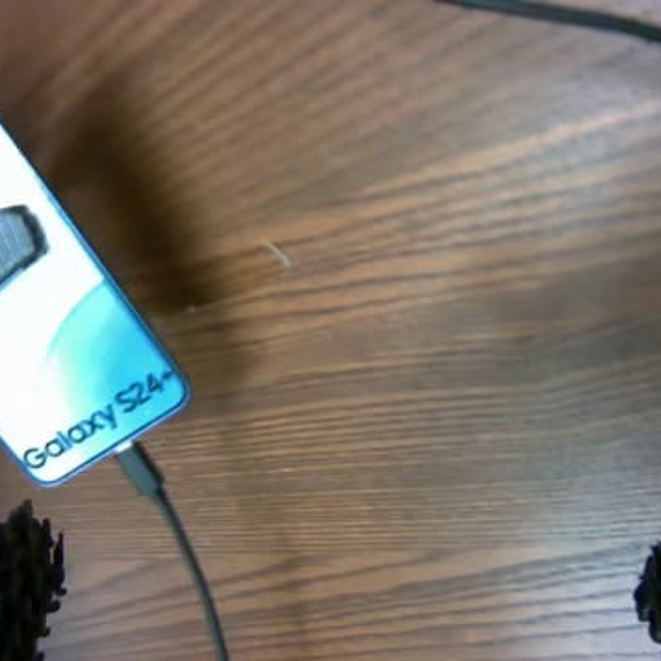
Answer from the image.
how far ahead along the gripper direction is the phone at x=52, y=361 133 millimeters forward.
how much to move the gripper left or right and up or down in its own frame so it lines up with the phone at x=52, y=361 It's 122 millimeters left and 35 millimeters down.
